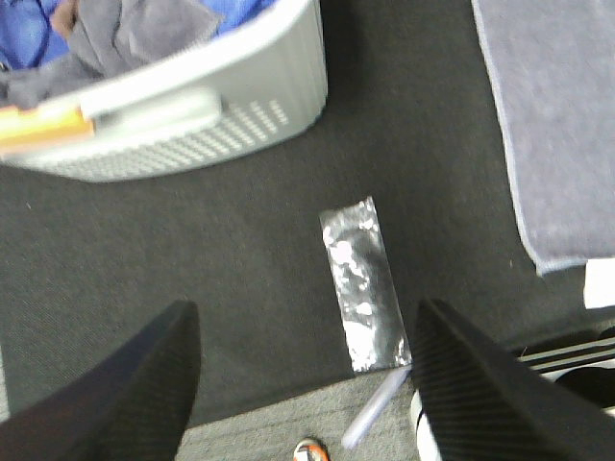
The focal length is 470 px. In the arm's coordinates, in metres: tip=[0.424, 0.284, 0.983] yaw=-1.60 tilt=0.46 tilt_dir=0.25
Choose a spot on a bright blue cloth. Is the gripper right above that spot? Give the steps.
Bright blue cloth: at (29, 40)
Going straight down, the gripper lands at: (340, 275)
Offset right in the picture ≈ -0.238 m
Offset up in the picture ≈ 0.175 m
Picture right, in the arm's axes = (cos(yaw), sin(yaw)) = (cos(-1.60), sin(-1.60)) = (-0.029, -1.000)
Picture up, in the arm's axes = (-sin(yaw), cos(yaw)) = (1.000, -0.029)
Move = offset right * picture right + offset up * picture up = -0.238 * (-0.029, -1.000) + 0.175 * (1.000, -0.029) = (0.182, 0.233) m
New position = tip + move = (0.424, 0.284) + (0.182, 0.233) = (0.606, 0.517) m
Length of the move = sqrt(0.182^2 + 0.233^2) = 0.296 m
Lined up (within 0.02 m)? 0.296 >= 0.02, so no
